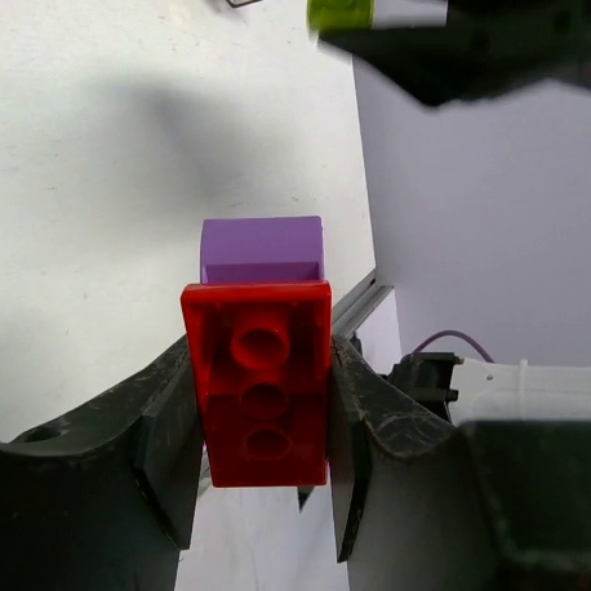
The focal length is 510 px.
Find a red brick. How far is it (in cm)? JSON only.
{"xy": [260, 391], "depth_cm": 12.4}
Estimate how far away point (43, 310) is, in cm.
27.0
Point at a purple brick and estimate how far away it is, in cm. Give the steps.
Location: (261, 250)
Edge pixels: (200, 251), (323, 247)
Size in the image = sqrt((323 - 200)^2 + (251 - 247)^2) = 123 px
Actual size: about 3.1 cm
Depth = focal length * actual size / size in the image = 510 * 3.1 / 123 = 12.9 cm
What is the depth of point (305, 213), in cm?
55.3
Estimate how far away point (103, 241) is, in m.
0.31
